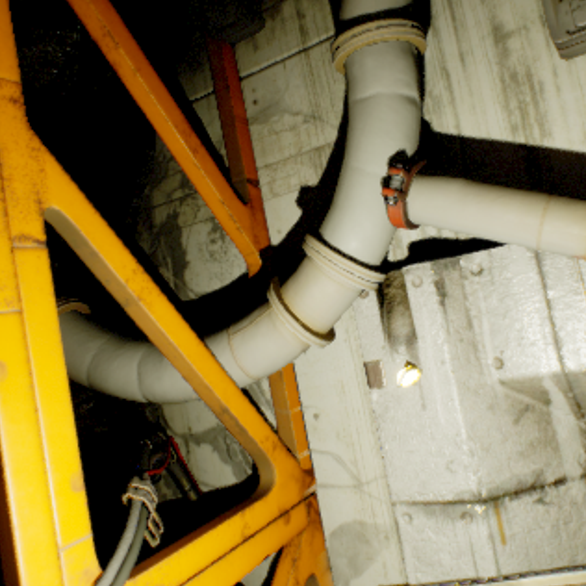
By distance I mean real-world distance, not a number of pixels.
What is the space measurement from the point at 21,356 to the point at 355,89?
2.56 metres

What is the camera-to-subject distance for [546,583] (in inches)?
140

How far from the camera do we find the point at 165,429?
5.83m

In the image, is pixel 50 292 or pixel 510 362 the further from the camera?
pixel 510 362

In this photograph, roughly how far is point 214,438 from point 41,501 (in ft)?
8.60

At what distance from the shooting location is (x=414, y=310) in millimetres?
3973

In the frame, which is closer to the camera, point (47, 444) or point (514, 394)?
point (47, 444)

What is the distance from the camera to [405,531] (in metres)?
4.11

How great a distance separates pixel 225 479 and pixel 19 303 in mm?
3025

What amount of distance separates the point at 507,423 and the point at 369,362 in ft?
3.22

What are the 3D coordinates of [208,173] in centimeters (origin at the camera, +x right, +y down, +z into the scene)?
(-64, -92, 453)

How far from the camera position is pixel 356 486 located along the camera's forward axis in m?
4.77

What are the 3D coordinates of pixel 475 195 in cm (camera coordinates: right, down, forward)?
(111, -59, 354)

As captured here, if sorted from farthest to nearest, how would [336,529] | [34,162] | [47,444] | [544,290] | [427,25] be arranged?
1. [336,529]
2. [427,25]
3. [544,290]
4. [34,162]
5. [47,444]

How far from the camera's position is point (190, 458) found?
5691mm

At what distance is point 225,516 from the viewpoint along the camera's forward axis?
13.5 feet

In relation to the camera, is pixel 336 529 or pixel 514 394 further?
pixel 336 529

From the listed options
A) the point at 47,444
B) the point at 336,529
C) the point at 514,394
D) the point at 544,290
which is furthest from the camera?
the point at 336,529

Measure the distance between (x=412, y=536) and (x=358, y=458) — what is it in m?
0.80

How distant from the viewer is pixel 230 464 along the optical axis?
5435 mm

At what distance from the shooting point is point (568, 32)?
3.40 metres

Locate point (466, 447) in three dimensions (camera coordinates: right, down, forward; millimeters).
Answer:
(1125, 997, 3844)

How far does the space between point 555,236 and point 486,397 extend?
1169mm
